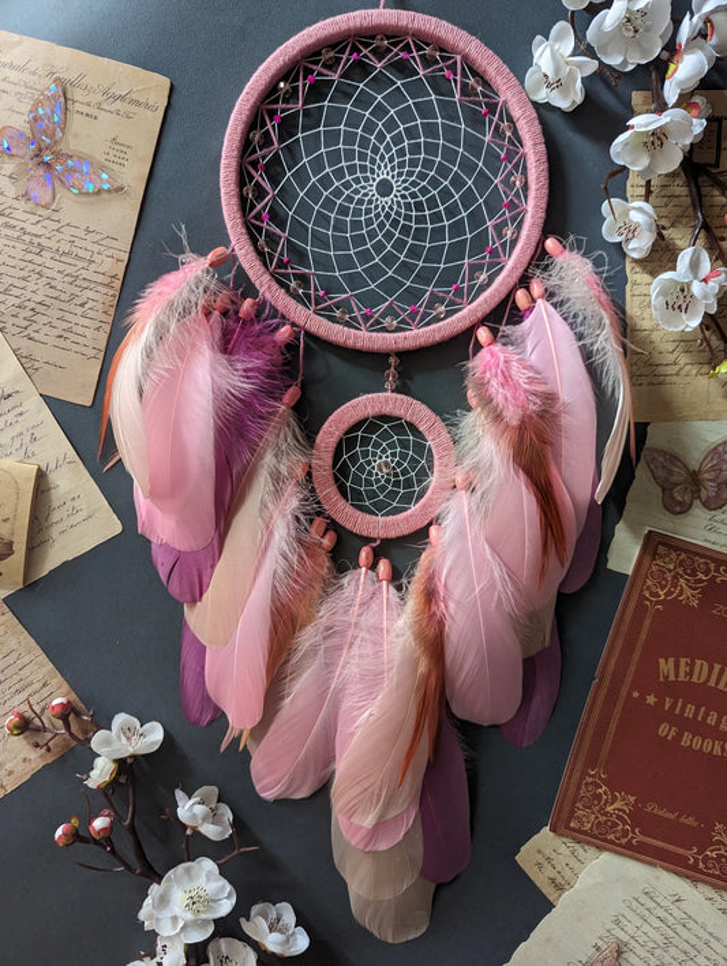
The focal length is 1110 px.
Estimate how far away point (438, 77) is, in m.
0.65
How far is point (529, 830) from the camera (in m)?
0.70
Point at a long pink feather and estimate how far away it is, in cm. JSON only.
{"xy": [381, 722], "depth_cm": 64.5}
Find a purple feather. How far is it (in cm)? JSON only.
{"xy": [231, 445], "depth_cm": 65.0}
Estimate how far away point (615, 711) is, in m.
0.69
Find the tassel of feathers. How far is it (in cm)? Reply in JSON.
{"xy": [595, 341], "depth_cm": 64.1}
